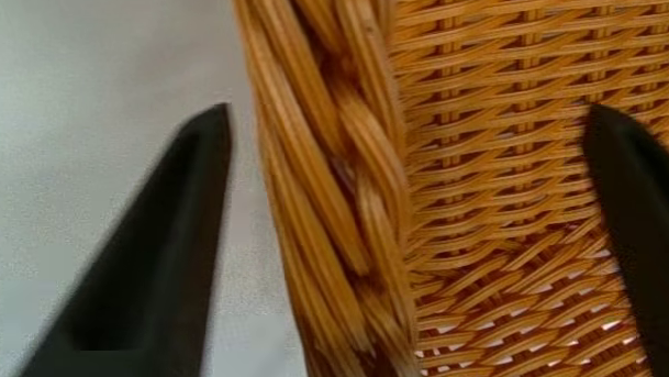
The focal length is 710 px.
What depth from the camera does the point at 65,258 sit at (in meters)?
0.166

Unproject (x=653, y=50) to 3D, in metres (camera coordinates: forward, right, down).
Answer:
(0.214, 0.099, -0.043)

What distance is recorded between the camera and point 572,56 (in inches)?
7.95

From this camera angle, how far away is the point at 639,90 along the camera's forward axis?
21.9 centimetres

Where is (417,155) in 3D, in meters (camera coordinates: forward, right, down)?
(0.196, 0.023, -0.009)

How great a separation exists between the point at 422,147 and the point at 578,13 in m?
0.059

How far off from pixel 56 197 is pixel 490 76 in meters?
0.115

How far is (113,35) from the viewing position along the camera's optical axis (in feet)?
0.494

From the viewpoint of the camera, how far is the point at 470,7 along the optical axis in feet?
0.599

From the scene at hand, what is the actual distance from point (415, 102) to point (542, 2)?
0.045 metres

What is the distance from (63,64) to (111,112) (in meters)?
0.015

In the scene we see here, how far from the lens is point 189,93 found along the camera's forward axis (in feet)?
0.535

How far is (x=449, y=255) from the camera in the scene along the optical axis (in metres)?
0.215

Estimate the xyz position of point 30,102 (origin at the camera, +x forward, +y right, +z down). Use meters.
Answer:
(0.149, -0.063, -0.018)

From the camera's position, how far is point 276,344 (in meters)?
0.202

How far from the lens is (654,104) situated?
8.86 inches
